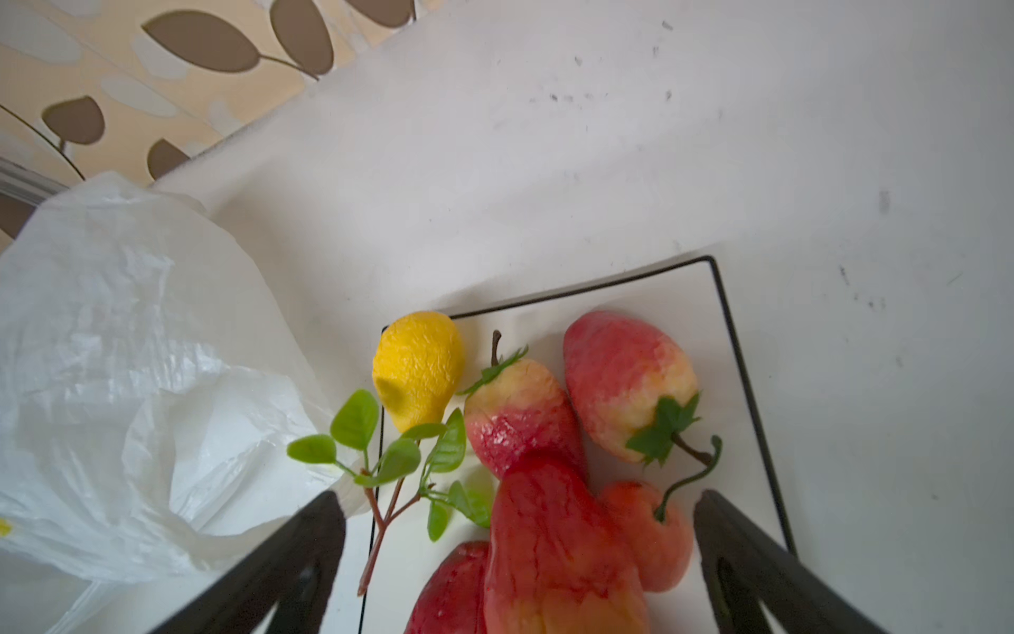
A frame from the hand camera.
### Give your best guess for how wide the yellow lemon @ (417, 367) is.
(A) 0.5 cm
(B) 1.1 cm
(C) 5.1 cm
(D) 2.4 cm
(C)

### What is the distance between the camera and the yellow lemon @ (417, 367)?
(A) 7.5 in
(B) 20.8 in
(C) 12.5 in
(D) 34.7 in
(A)

